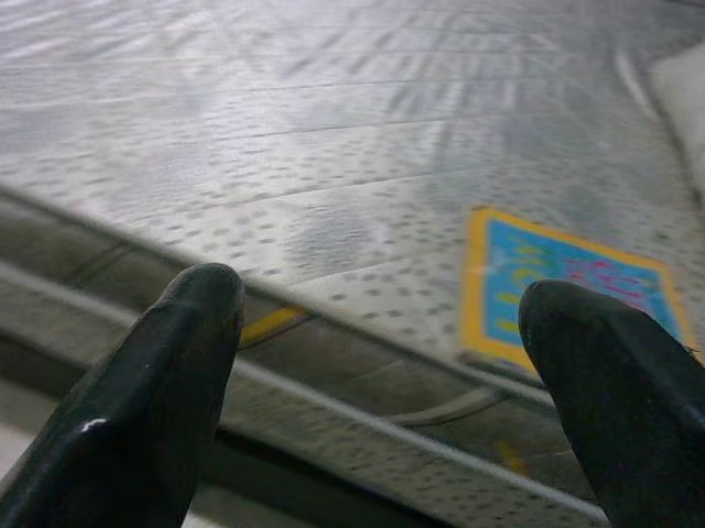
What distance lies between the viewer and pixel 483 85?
644 mm

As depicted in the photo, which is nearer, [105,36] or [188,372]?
[188,372]

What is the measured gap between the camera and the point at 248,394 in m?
0.370

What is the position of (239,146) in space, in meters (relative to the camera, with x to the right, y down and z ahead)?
(-0.119, -0.117, 0.449)

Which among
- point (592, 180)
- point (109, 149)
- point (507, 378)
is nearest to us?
point (507, 378)

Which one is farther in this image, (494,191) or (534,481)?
(494,191)

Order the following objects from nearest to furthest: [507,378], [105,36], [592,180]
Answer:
1. [507,378]
2. [592,180]
3. [105,36]

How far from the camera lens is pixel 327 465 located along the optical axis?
42.6 cm

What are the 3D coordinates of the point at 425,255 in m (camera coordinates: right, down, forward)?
(0.057, -0.006, 0.372)

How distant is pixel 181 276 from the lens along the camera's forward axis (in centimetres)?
9.4

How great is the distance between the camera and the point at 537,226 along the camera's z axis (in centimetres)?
41.6

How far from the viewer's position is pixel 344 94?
22.04 inches

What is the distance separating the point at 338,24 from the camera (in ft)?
2.397

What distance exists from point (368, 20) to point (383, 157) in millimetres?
430

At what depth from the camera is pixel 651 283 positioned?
39.4 cm

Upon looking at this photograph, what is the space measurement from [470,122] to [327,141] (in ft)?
0.637

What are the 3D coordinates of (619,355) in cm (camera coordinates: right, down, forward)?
(4.0, 1.4, 6.8)

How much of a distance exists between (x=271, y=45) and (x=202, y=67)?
0.124 m

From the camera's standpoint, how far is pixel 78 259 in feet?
1.164

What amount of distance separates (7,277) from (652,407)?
464 mm

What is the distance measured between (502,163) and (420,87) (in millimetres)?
183

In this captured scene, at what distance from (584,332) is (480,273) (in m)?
0.286
